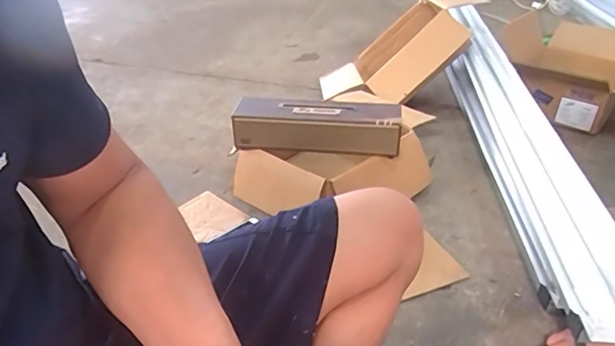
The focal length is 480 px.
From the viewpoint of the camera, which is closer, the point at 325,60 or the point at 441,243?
the point at 441,243

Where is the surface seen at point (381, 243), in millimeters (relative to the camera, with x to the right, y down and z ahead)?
(83, 80, 538)

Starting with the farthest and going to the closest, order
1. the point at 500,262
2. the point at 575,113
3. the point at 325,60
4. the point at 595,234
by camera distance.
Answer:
the point at 325,60 → the point at 575,113 → the point at 500,262 → the point at 595,234

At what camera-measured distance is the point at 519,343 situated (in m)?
0.821

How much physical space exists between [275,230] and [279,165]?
0.577 m

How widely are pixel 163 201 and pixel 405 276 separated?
0.909 ft

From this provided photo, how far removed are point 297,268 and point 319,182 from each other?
0.525m

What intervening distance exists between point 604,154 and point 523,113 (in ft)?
1.406

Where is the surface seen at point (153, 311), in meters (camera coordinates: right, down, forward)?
(-0.114, 0.102, 0.352)

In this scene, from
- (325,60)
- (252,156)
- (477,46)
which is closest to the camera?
(252,156)

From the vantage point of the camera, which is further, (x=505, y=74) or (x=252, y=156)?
(x=505, y=74)

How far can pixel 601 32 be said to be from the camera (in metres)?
1.680

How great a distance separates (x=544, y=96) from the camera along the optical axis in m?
1.486

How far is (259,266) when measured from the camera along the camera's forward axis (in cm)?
50.5

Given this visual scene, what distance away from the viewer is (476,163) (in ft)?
4.329

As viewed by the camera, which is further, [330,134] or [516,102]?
[516,102]

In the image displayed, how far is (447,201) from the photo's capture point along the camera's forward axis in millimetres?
1147

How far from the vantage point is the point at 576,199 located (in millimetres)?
823

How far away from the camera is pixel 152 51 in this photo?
2390 mm

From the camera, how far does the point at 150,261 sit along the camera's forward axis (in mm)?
372

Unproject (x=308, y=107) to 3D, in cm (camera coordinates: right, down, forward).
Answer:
(0.1, -15.3, 111.4)

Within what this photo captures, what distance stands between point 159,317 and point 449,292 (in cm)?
69.1

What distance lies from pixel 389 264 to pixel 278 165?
608 mm
